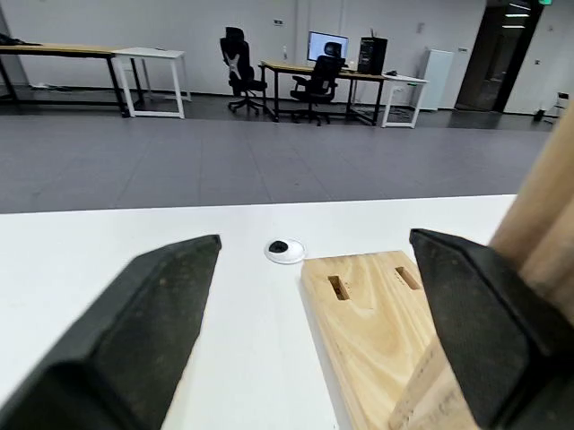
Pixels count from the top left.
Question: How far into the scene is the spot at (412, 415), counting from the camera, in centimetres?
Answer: 14.3 centimetres

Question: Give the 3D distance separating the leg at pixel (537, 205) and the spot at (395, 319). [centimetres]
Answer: 19.5 centimetres

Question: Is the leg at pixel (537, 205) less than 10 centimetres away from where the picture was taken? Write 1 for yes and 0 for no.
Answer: 1

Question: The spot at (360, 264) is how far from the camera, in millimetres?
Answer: 299 millimetres

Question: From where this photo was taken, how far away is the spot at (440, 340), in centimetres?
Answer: 7.9 centimetres

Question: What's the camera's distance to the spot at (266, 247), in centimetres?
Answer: 36.5 centimetres

